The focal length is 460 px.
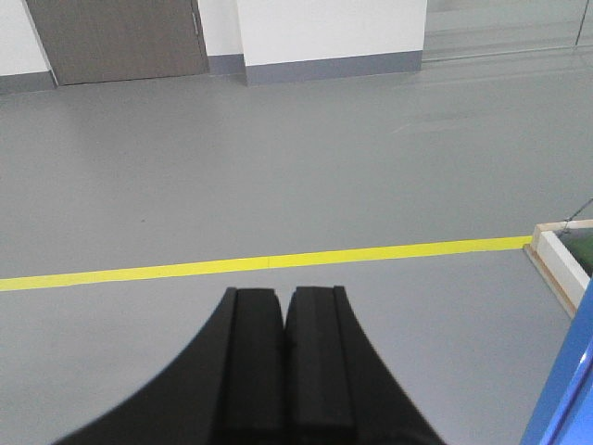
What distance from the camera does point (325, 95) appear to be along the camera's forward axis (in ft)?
8.020

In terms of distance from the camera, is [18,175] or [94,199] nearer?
[94,199]

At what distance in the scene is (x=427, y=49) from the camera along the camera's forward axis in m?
2.666

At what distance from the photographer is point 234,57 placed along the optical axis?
9.222 ft

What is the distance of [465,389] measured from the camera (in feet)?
3.388

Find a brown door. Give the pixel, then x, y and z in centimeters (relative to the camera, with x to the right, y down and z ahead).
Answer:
(116, 37), at (-100.8, -97.8, 277.4)

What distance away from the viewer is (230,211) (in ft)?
5.558

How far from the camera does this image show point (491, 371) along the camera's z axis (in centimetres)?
106.2

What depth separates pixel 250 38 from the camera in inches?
98.86

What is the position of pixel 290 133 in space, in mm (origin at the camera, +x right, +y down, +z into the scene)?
(25, -313, 2140)

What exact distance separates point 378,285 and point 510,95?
4.671 ft

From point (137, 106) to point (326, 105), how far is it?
107.3cm

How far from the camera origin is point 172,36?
2.758 meters

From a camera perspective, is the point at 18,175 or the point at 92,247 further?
the point at 18,175

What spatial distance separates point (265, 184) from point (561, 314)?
1.072m

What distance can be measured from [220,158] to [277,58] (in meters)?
0.862

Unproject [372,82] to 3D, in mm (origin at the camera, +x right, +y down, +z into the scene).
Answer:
(477, -641, 2504)

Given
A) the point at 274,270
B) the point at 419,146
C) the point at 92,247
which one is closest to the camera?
the point at 274,270
